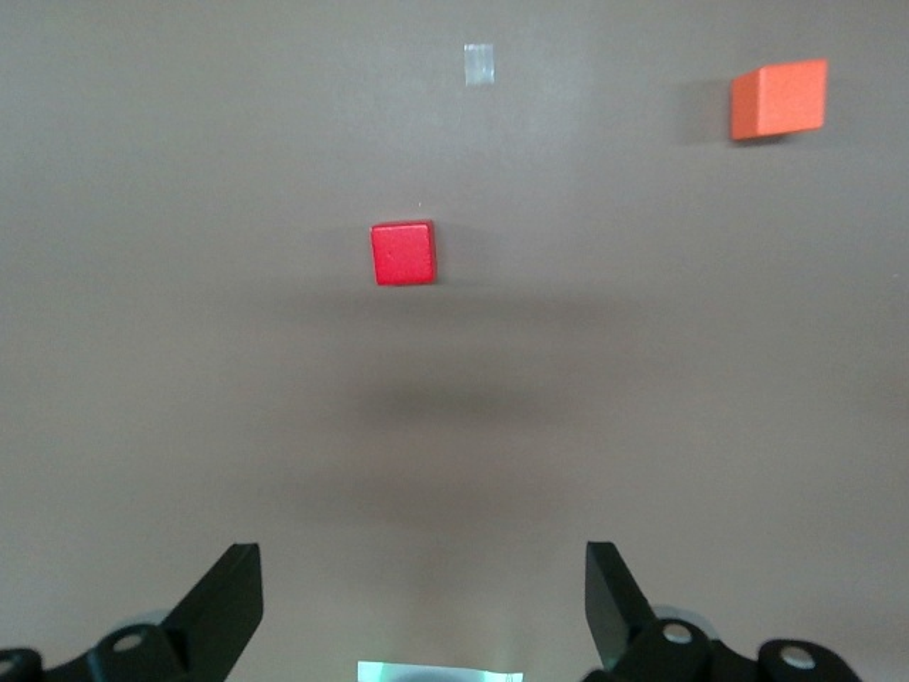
Prompt: Which of the red block located at x=402, y=245 and the orange block located at x=781, y=98 is closer to the fingertips of the robot arm?
Response: red block

